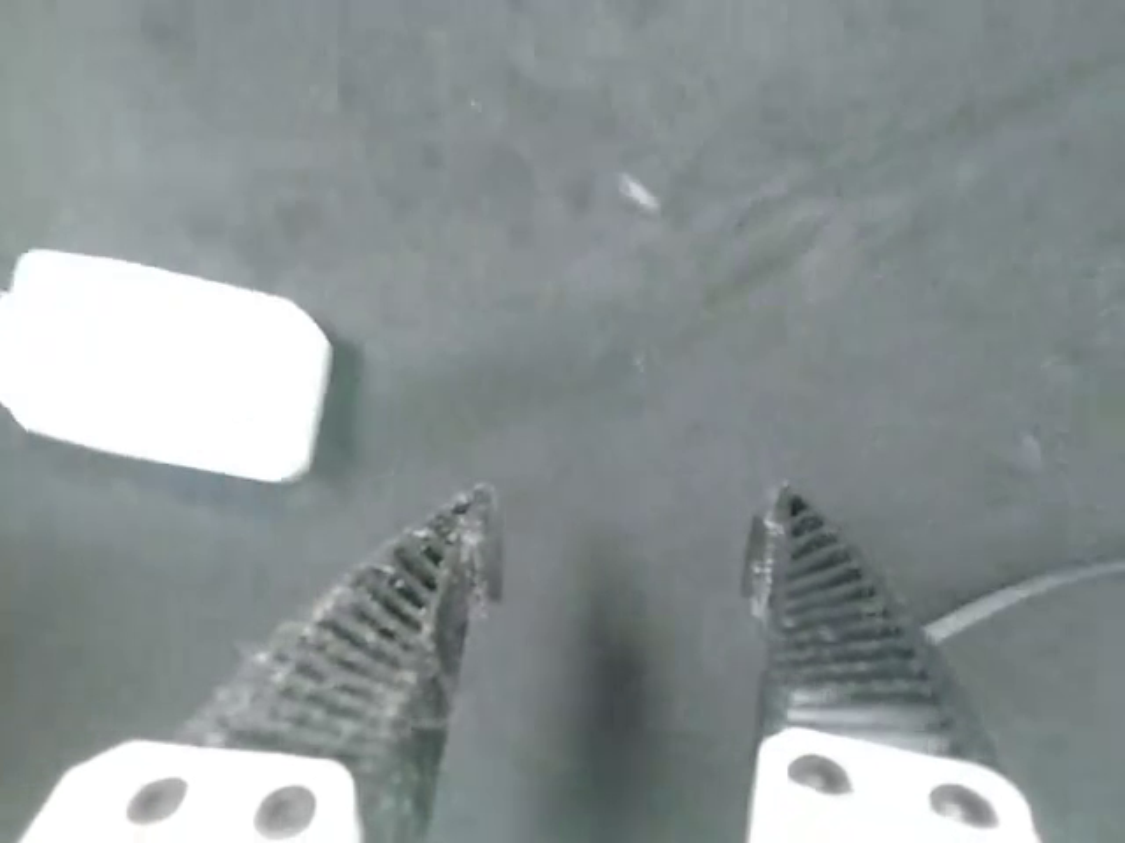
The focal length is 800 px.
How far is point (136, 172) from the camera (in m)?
0.165
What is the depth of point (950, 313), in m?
0.183
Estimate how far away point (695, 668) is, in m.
0.176
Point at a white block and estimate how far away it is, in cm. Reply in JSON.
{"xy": [169, 364], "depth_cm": 14.8}
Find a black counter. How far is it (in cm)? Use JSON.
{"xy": [844, 211], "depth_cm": 18.1}
